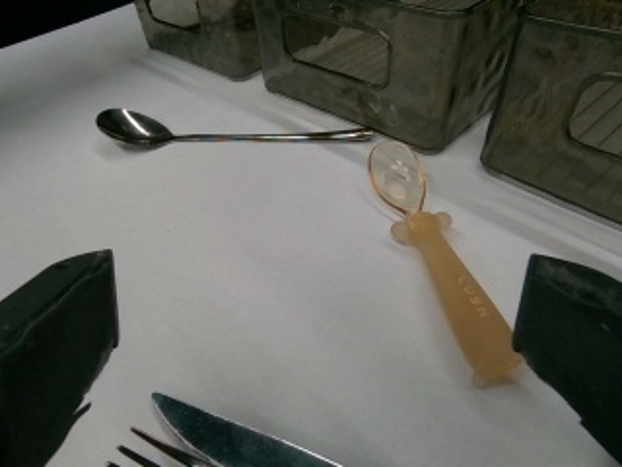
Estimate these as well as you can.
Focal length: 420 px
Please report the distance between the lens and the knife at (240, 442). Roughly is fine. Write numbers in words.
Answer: fourteen centimetres
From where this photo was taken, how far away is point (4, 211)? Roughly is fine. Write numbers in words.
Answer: twenty-four centimetres
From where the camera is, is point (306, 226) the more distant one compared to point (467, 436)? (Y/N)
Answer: Y
